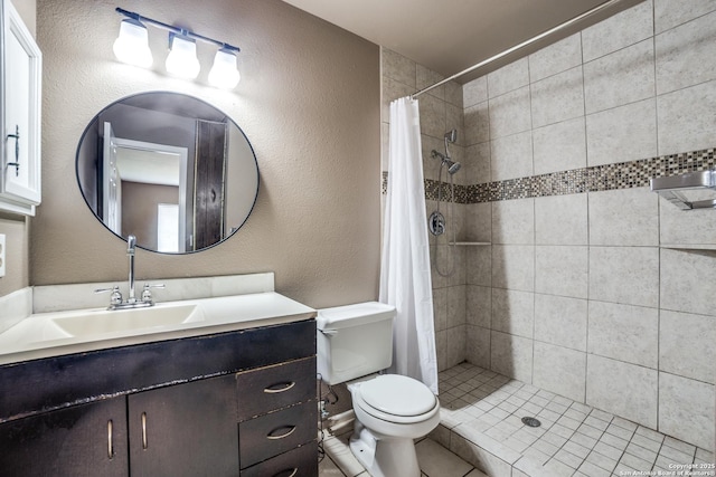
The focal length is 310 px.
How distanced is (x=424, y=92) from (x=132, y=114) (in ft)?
5.82

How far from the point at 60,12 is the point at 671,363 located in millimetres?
3348

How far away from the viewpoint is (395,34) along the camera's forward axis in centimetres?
203

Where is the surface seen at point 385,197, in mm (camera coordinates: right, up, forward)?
(191, 288, 2164)

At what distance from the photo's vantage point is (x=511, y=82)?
238 cm

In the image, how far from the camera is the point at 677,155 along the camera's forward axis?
167cm

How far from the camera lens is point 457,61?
2.38m

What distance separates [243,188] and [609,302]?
7.44 feet

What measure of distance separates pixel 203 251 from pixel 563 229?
2.24m

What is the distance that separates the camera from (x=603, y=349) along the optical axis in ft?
6.35

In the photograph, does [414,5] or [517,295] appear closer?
[414,5]

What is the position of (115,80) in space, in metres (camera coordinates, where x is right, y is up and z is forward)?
(-1.06, 0.69, 1.36)

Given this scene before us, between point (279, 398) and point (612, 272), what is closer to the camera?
point (279, 398)

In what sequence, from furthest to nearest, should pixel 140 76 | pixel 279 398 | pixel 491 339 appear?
pixel 491 339, pixel 140 76, pixel 279 398

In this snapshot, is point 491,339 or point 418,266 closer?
point 418,266

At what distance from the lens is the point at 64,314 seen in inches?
46.9

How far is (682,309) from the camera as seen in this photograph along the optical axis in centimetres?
166

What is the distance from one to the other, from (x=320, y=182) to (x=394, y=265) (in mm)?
701

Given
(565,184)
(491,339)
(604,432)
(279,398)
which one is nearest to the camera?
(279,398)

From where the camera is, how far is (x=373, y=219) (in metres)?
2.12

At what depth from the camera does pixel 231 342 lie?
3.58 ft

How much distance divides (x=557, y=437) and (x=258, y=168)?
2175 mm

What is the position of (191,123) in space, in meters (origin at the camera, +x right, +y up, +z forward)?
(-0.82, 0.57, 1.53)
